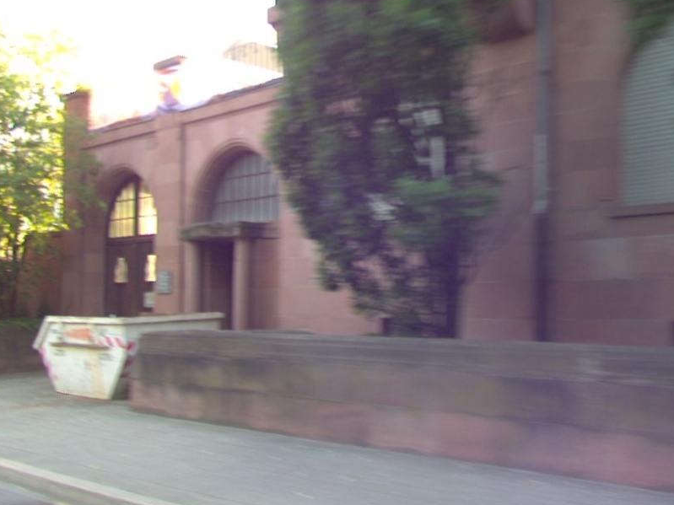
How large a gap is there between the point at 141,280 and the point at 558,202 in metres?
10.6

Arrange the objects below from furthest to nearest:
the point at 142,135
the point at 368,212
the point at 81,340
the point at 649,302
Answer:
the point at 142,135, the point at 81,340, the point at 649,302, the point at 368,212

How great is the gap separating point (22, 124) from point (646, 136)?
12.0 meters

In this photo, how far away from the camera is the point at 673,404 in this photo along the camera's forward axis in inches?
248

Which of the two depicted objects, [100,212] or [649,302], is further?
[100,212]

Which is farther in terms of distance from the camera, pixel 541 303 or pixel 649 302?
pixel 541 303

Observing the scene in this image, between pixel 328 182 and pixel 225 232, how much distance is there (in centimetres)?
627

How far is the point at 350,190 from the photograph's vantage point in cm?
828

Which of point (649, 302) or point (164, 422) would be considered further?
point (164, 422)

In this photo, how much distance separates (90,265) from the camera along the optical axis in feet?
63.1

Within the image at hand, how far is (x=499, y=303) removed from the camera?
35.7 feet

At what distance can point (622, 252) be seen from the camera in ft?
31.8

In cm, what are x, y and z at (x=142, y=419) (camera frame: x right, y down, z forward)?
(-259, 217, 1132)

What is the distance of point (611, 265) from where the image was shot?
9.81 metres

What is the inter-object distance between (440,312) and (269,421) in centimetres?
232

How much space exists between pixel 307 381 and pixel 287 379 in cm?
34

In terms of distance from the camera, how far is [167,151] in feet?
55.4

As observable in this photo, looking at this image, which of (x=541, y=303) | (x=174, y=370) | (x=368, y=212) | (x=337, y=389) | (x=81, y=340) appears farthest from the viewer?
(x=81, y=340)

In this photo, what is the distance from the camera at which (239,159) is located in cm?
1594

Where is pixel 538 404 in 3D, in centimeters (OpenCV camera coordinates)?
(174, 127, 710)

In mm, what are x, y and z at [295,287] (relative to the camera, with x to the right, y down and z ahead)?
(-658, 574, 13787)

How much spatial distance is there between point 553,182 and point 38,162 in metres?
12.3

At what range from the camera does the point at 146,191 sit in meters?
18.4
